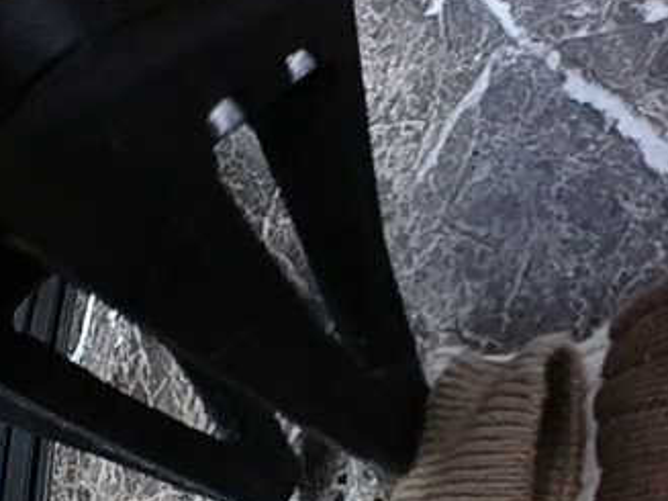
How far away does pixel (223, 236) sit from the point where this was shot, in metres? It's 0.075 metres away.
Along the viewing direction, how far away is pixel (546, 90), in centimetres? Somewhere near 14.3 centimetres.
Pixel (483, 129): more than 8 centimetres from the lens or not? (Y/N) Y
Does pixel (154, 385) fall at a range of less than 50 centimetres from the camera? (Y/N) Y
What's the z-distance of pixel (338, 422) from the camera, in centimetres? Looks like 9.3 centimetres.
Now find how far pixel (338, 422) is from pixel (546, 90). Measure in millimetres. The distance is about 88 millimetres.
